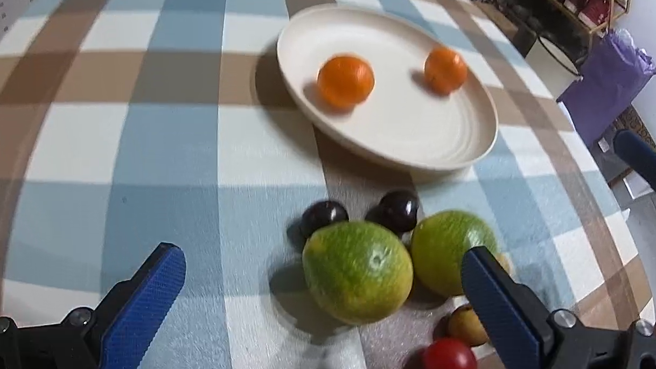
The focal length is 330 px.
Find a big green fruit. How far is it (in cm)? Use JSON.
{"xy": [357, 266], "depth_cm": 12.7}
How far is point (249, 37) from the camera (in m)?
0.277
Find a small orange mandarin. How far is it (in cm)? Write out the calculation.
Location: (345, 79)
Edges: (325, 101), (365, 61)
Size in the image = √((365 − 325)² + (101 − 61)²) = 57 px
Actual size ≈ 4.0 cm
Depth = focal length × actual size ÷ size in the image = 330 × 4.0 ÷ 57 = 23.2 cm
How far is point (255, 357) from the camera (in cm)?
13.1
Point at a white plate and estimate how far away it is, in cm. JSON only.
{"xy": [405, 125], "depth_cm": 25.4}
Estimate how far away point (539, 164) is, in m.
0.289
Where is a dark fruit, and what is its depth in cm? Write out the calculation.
Location: (324, 213)
Edges: (300, 226), (343, 206)
Size in the image = √((343 − 300)² + (226 − 206)²) = 47 px
Actual size ≈ 2.5 cm
Depth = focal length × actual size ÷ size in the image = 330 × 2.5 ÷ 47 = 17.6 cm
